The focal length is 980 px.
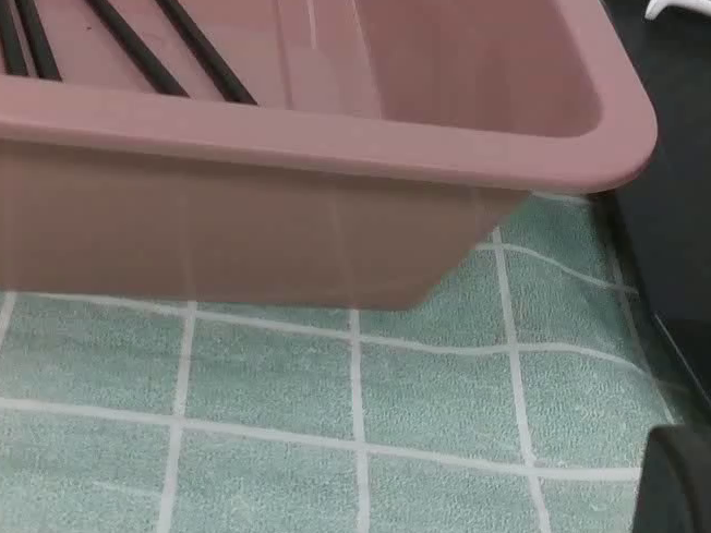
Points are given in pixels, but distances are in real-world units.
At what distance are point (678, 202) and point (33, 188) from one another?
23.3 cm

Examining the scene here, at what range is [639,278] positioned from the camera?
284 millimetres

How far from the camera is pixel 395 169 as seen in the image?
0.201 metres

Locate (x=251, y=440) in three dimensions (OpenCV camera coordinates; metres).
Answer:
(-0.026, 0.043, 0.245)

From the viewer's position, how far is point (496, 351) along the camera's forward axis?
0.285 m

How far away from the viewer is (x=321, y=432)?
252 millimetres

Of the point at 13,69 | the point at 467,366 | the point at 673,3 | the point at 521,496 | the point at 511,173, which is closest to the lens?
the point at 511,173

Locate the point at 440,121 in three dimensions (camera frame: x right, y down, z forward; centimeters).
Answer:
(2.7, -4.6, 31.0)

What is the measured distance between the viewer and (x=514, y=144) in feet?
0.698

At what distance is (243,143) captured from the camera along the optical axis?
191 millimetres

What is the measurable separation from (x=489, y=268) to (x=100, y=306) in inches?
4.65

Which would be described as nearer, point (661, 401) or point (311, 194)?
point (311, 194)

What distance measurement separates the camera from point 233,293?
268 millimetres

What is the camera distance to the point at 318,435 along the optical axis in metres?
0.251

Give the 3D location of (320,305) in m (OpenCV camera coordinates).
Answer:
(-0.010, 0.011, 0.279)

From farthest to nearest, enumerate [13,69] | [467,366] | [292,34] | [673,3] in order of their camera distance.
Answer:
[673,3] > [292,34] > [13,69] > [467,366]

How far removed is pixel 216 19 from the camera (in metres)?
0.362

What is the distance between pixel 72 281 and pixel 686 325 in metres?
0.167

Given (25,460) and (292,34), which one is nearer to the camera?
(25,460)

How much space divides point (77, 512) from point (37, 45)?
0.165 m

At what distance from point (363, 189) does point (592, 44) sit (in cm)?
7.5

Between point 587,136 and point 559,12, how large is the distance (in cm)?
5.1

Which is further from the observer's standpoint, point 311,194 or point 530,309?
point 530,309
